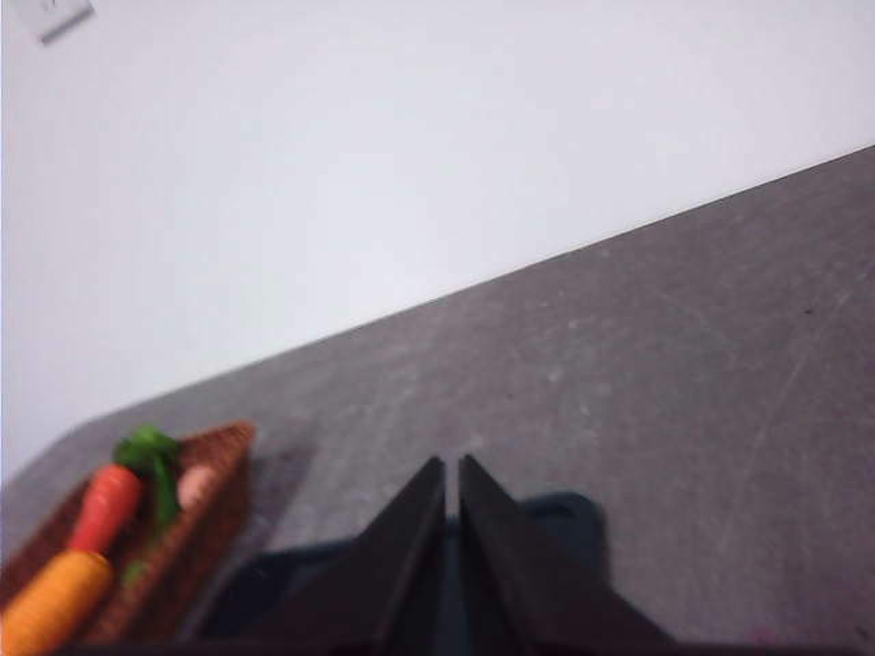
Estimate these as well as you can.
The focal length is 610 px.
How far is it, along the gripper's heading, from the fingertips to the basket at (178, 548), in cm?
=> 22.7cm
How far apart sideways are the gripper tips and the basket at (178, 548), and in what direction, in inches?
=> Left: 7.1in
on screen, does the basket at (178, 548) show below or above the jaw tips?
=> Below
